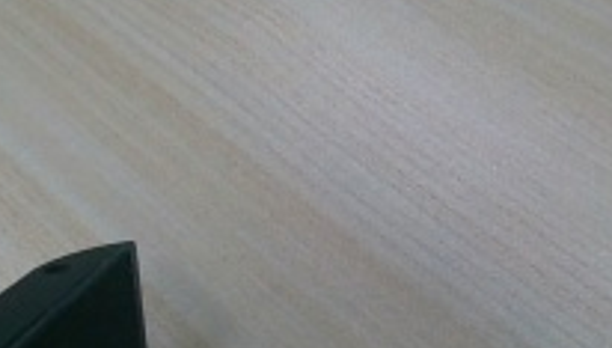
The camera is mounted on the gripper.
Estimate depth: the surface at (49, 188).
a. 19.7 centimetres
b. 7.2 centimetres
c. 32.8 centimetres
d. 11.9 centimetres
d
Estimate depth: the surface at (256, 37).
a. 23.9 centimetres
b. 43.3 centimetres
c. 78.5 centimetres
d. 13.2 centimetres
d
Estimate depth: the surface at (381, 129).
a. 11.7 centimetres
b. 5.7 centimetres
a
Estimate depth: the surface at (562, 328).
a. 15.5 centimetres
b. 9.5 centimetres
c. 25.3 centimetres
b
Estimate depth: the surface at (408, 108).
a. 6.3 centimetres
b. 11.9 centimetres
b
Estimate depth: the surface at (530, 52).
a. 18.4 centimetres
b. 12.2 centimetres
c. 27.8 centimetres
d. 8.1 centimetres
b
